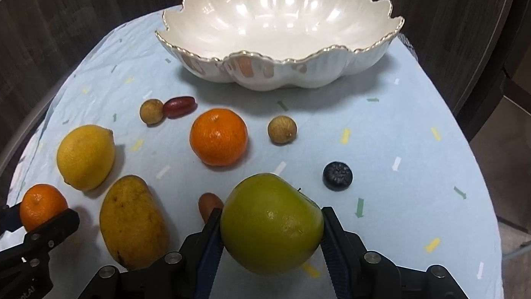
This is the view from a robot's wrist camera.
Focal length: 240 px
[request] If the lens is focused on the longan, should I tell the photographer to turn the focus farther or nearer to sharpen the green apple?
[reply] nearer
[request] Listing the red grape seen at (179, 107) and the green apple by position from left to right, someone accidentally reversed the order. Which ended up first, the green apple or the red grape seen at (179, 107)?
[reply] the green apple
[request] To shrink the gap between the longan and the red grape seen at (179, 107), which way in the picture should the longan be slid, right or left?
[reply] left
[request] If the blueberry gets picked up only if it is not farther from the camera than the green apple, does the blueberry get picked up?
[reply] no
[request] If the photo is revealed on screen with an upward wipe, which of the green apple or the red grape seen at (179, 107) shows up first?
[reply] the green apple
